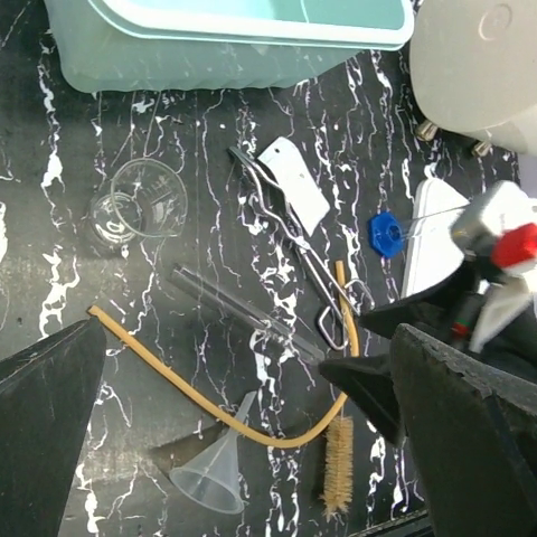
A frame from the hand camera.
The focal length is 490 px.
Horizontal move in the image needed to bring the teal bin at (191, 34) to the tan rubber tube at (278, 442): right.
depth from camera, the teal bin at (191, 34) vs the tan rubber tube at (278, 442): closer
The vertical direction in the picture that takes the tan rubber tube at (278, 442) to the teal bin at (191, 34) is up.
